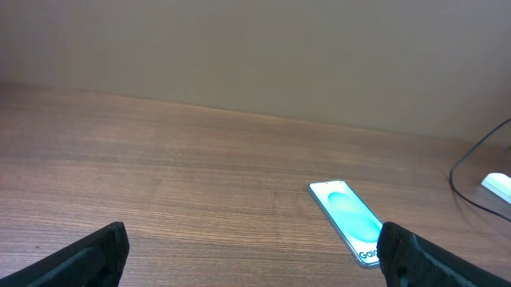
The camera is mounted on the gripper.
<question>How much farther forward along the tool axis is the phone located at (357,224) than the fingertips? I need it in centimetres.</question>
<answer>That'd be 19.1 cm.</answer>
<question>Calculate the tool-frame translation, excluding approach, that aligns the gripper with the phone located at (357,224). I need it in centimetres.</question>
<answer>Move the gripper 13.5 cm to the right and 17.5 cm down.</answer>
